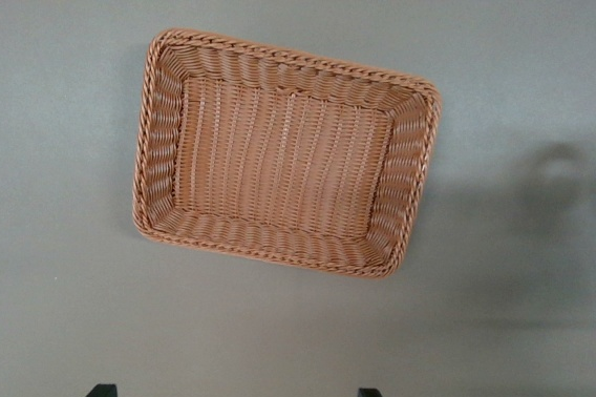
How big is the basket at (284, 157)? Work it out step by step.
True size: about 34.1 cm
Opposite edges: (140, 129), (423, 180)
Size in the image = sqrt((423 - 140)^2 + (180 - 129)^2) = 288 px
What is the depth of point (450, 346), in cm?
61.6
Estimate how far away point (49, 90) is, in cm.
51.7
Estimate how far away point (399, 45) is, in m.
0.51
